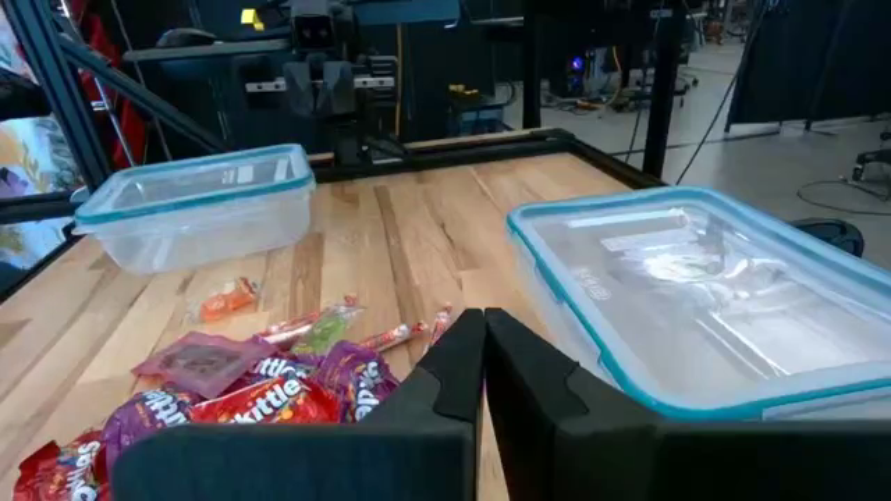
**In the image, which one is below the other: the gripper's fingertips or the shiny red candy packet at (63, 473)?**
In the image, the shiny red candy packet at (63, 473) is below the gripper's fingertips.

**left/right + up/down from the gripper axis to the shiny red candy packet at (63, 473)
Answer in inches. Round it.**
The gripper should go 9 in to the left and 6 in down.

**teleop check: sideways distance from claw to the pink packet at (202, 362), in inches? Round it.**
Maybe 8 in to the left.

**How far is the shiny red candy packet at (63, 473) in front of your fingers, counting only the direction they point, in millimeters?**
That'd be 103 mm.

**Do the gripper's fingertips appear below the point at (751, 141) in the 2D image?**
Yes.

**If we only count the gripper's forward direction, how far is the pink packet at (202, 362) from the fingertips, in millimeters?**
192 mm from the fingertips.

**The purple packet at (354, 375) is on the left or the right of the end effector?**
left

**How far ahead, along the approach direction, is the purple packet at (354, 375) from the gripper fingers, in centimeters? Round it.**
Looks like 16 cm.

